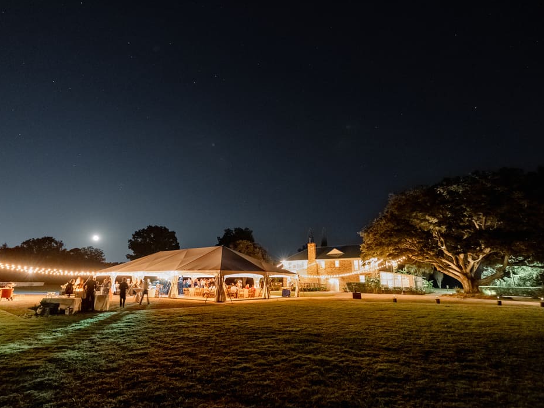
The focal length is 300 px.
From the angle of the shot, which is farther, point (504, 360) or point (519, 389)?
point (504, 360)

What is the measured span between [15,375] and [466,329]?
31.2ft

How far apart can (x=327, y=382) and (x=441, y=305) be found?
1294 cm

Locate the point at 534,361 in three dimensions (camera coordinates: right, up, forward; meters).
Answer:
(4.28, -2.60, 5.09)

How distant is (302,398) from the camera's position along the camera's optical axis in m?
3.45

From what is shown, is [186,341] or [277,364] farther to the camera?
[186,341]

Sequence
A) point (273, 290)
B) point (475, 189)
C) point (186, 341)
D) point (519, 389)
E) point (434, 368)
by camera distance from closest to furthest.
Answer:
point (519, 389) < point (434, 368) < point (186, 341) < point (475, 189) < point (273, 290)

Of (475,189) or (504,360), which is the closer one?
(504,360)

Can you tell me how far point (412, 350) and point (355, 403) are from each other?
2892mm

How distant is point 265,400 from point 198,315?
23.7ft

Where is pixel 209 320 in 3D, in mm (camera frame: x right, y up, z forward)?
(-1974, -3645, 9016)

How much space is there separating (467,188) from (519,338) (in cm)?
1664

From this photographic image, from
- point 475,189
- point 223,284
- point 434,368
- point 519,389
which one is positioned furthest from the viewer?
point 475,189

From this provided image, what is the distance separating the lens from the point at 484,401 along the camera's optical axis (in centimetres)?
351

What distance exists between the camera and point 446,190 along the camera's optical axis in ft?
70.7

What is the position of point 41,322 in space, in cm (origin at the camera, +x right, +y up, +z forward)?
(-700, -360, 845)

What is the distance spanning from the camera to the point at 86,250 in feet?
187

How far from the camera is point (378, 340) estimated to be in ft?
21.1

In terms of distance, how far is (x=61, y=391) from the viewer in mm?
3491

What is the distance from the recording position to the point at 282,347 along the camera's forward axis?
5.79 m

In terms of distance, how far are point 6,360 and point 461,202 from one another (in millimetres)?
23593

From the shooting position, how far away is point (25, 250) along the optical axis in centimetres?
4669

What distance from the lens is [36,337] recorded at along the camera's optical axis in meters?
6.40
